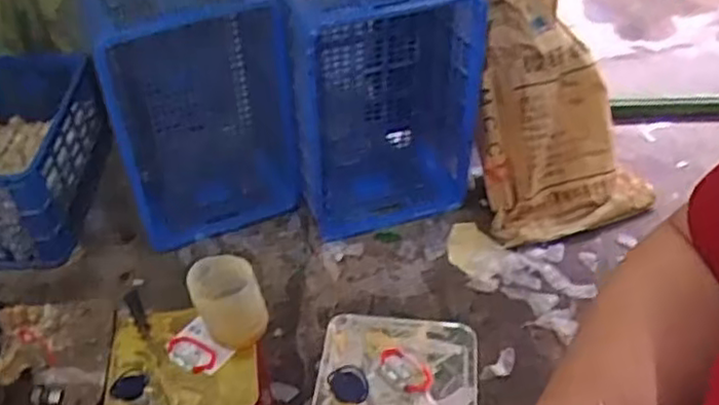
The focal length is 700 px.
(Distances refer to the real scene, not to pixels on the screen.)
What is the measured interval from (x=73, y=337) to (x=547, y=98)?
4.442ft

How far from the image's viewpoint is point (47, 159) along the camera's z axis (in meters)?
1.686

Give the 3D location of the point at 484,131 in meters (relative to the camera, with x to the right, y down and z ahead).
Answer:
(0.336, -0.191, 1.951)

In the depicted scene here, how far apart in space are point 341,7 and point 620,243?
3.005 feet

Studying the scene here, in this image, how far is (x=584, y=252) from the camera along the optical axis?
1.821 m

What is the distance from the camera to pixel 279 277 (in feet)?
5.590

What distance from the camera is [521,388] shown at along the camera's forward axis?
59.04 inches

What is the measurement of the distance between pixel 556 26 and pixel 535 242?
586 mm

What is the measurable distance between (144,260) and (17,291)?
31.9 centimetres

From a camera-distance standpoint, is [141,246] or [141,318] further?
[141,246]

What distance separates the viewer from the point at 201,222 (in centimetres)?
190.6

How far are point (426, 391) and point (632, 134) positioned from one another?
60.51 inches

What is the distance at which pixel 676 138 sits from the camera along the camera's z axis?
2.314 m

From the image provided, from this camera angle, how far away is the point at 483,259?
181.3 cm

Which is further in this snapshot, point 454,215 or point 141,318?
point 454,215

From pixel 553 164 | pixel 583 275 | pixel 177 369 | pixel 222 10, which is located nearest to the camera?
pixel 177 369

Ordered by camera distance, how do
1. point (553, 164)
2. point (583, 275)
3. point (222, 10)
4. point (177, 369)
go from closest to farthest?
point (177, 369), point (222, 10), point (583, 275), point (553, 164)

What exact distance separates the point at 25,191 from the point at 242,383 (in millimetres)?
862

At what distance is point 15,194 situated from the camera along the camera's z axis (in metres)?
1.596

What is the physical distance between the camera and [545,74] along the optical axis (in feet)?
6.238

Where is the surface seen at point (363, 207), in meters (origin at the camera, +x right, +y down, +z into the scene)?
(0.008, 0.014, 1.918)

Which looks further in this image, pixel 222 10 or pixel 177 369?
pixel 222 10

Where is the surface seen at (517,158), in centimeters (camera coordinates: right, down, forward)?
(41.8, -11.3, 191.5)
